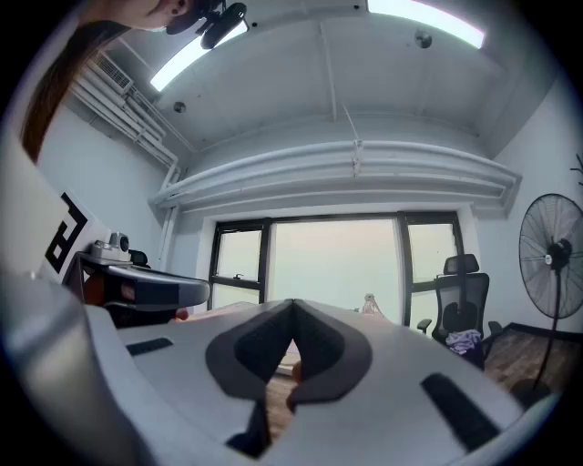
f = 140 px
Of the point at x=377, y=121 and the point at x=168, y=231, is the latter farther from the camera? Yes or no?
Yes
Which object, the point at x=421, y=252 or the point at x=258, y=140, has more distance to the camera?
point at x=258, y=140
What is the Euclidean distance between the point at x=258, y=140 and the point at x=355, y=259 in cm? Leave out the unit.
217
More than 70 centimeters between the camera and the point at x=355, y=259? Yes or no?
Yes
